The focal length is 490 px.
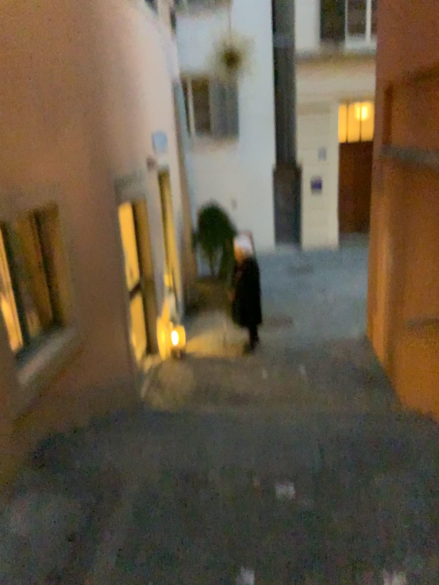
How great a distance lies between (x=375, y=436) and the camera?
2.94 metres

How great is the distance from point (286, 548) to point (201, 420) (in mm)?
1325

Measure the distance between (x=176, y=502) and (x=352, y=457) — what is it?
102cm

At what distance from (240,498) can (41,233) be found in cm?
220

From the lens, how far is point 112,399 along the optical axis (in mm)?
4469

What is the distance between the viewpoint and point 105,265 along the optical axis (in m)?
4.47

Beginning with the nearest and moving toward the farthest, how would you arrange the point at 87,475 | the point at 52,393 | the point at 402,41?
the point at 87,475
the point at 52,393
the point at 402,41

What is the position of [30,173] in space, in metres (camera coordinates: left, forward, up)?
(1.16, 3.02, 0.69)

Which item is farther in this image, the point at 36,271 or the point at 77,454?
the point at 36,271

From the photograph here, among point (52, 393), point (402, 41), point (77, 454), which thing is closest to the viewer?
point (77, 454)

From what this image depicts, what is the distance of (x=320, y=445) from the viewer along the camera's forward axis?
2.92m

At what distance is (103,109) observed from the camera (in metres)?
4.50

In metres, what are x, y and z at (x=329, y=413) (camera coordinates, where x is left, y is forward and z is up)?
(-0.76, 3.38, -0.88)

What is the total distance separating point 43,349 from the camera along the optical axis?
317 cm

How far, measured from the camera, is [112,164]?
15.6 ft

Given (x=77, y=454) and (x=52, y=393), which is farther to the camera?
(x=52, y=393)

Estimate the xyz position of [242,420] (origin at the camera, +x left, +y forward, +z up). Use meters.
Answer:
(-0.16, 3.36, -0.92)

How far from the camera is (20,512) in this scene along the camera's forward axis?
97.4 inches

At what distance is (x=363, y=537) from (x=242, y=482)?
0.67 meters

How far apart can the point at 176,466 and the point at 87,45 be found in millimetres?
3454

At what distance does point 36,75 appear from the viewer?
10.3 feet

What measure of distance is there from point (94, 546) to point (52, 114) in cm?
269
